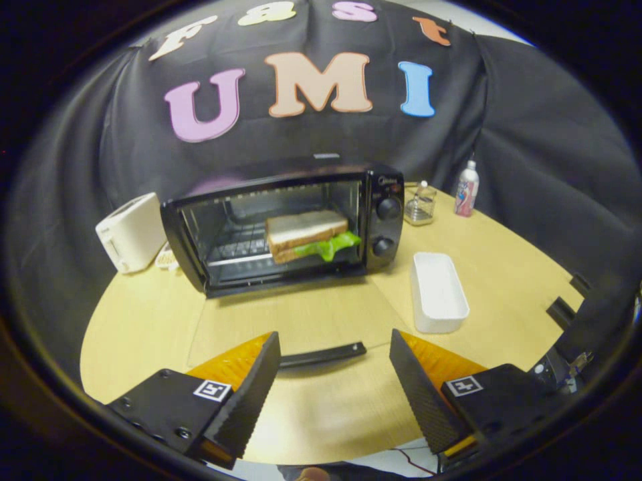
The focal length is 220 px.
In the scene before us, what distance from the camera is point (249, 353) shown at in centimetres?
10.7

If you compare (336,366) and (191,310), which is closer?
(336,366)

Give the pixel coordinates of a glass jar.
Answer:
(419, 204)

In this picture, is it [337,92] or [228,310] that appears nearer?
[228,310]

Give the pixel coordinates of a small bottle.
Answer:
(467, 189)

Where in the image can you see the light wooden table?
(131, 334)

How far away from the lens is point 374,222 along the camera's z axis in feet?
0.947

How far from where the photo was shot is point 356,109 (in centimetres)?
60.0

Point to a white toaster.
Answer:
(131, 232)

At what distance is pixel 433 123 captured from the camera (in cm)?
65.4

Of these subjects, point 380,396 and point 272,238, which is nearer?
point 380,396

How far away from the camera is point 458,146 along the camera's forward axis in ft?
2.390

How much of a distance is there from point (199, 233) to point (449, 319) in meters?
0.343

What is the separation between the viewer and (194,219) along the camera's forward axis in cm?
25.9

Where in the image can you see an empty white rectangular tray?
(437, 292)

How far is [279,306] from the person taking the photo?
30.9cm

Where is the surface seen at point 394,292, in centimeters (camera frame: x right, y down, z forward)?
(11.3, 9.1, 31.5)

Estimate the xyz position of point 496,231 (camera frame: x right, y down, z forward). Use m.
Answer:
(0.467, -0.034, 0.450)

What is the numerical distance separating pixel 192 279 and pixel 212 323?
0.263 feet

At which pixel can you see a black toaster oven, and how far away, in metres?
(382, 194), 0.267 metres

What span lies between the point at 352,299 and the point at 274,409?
0.687 feet

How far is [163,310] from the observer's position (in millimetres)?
303

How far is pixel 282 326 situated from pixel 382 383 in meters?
0.156
